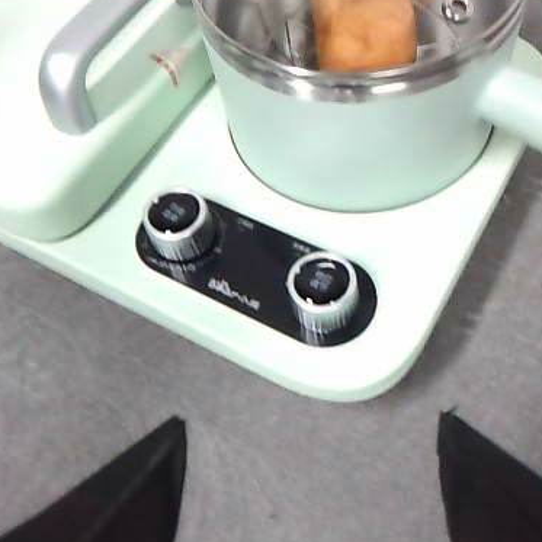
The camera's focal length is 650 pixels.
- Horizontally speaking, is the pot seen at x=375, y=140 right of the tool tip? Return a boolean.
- True
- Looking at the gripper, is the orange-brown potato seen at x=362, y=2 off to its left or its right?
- Right.
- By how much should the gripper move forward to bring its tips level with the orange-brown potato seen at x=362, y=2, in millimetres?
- 225 mm.
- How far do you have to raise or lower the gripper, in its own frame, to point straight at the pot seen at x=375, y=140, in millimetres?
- 24 mm up.
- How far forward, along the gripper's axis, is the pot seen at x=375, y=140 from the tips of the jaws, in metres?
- 0.196 m.
